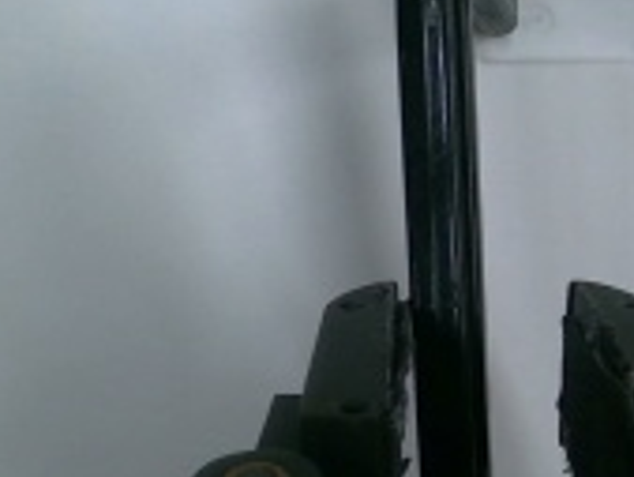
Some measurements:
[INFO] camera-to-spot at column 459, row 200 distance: 0.079m
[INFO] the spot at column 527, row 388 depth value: 0.136m
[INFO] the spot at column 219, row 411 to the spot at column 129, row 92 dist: 0.049m
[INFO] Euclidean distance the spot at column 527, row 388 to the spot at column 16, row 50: 0.095m
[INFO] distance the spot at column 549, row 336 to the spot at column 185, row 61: 0.073m
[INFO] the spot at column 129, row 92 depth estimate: 0.126m
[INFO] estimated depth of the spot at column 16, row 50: 0.125m
